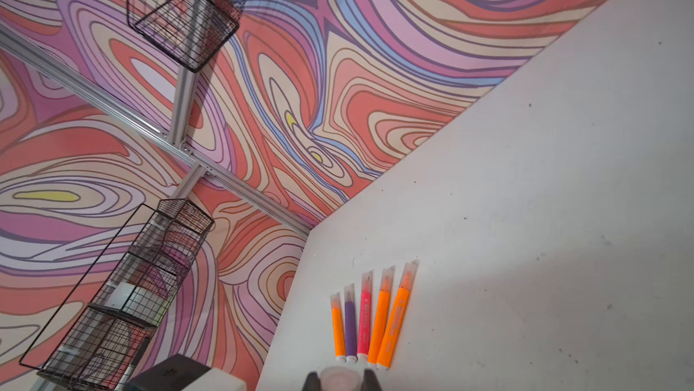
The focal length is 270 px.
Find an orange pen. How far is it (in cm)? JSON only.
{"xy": [408, 275], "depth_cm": 37.2}
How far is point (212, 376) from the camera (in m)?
0.13
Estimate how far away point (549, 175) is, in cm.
27.9
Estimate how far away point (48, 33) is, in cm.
63.4
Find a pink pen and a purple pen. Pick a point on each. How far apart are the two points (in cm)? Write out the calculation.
Pink pen: pixel (365, 321), depth ≈ 40.3 cm
Purple pen: pixel (351, 345), depth ≈ 40.6 cm
Gap across the image ≈ 4.0 cm
Depth gap = 40.6 − 40.3 = 0.3 cm
Distance = √(gap across the image² + depth gap²) = √(4.0² + 0.3²) = 4.0 cm
